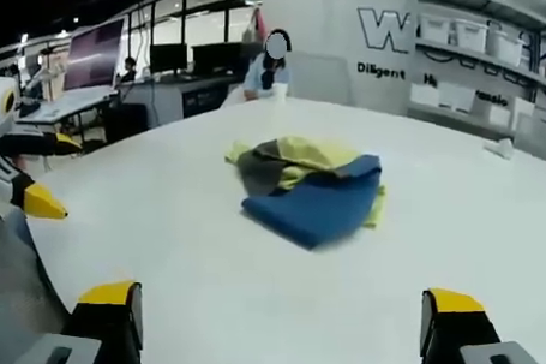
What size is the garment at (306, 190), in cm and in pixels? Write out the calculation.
True size ≈ 19.7 cm
Opposite edges: (243, 199), (378, 182)
Size in pixels = √((378 - 243)² + (199 - 182)²) = 136 px
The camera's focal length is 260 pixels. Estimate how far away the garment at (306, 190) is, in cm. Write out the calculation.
Depth = focal length × true size / size in pixels = 260 × 19.7 / 136 = 37.7 cm
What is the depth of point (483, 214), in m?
0.34
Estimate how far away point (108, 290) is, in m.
0.08
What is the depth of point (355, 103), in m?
1.47
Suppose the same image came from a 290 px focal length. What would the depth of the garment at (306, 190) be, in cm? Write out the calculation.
Depth = focal length × true size / size in pixels = 290 × 19.7 / 136 = 42.0 cm
